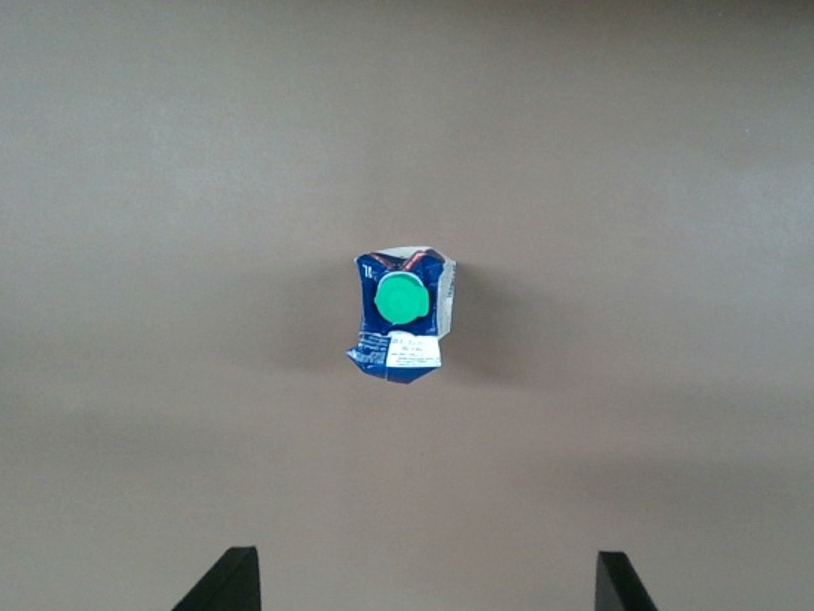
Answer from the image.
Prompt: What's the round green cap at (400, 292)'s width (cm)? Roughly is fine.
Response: 3 centimetres.

